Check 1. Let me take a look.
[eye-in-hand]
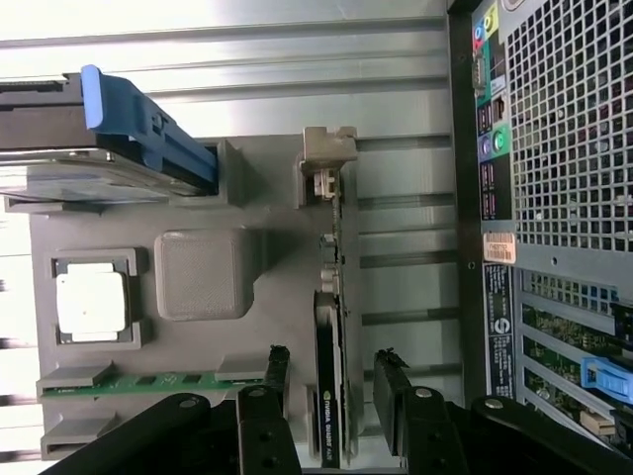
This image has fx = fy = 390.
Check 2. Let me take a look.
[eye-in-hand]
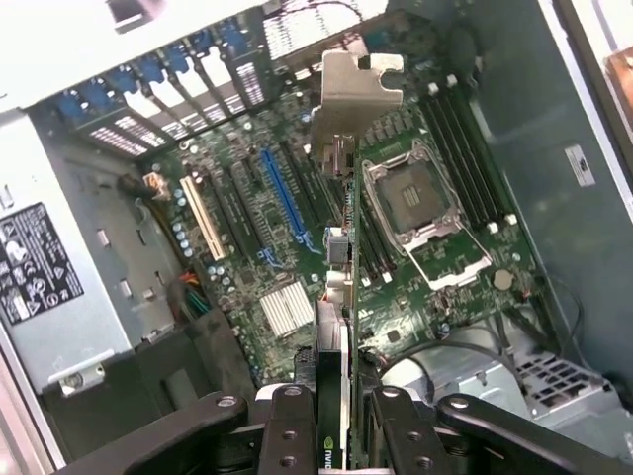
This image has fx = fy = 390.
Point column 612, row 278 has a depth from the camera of 29.6 cm.
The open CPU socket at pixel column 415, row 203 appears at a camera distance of 38.9 cm.
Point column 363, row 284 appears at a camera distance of 38.4 cm.
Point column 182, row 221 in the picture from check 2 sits 38.6 cm from the camera.
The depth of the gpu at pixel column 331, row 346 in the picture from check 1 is 18.7 cm.
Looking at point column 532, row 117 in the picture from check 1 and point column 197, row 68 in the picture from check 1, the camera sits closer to point column 532, row 117 in the picture from check 1.
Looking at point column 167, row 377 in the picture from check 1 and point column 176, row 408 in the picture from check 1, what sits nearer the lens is point column 176, row 408 in the picture from check 1.
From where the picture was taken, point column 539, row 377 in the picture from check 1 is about 25.2 cm away.
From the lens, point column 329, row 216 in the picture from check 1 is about 26.2 cm away.
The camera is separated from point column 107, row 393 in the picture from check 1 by 23.3 cm.
